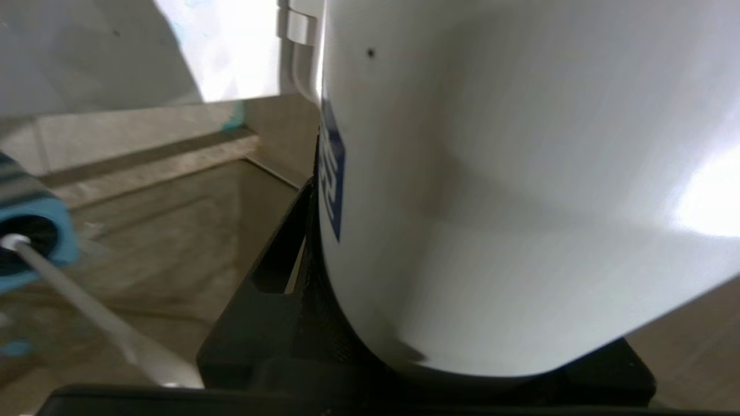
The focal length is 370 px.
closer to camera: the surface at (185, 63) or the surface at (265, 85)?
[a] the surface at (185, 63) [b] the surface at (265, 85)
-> a
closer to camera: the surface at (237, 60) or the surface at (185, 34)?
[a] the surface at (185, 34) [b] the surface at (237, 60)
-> a
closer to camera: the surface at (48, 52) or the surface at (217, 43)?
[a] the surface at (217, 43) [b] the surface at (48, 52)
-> b
